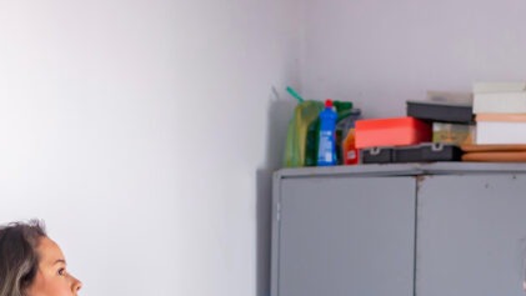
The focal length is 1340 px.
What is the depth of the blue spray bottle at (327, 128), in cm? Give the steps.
Opposite edges: (327, 100), (326, 166)
Real size ~ 26.7 cm
Size in the image = sqrt((327 - 326)**2 + (166 - 100)**2) = 66 px
Depth = focal length * real size / size in the image = 1340 * 26.7 / 66 = 542.1 cm
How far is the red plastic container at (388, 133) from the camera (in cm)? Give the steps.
Opposite edges: (353, 136), (431, 128)
Real size ~ 30.2 cm
Size in the image = sqrt((431 - 353)**2 + (136 - 128)**2) = 78 px
Depth = focal length * real size / size in the image = 1340 * 30.2 / 78 = 518.8 cm
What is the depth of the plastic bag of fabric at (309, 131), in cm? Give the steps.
Opposite edges: (290, 118), (356, 118)
Real size ~ 27.3 cm
Size in the image = 356 - 290 = 66 px
Depth = focal length * real size / size in the image = 1340 * 27.3 / 66 = 554.3 cm
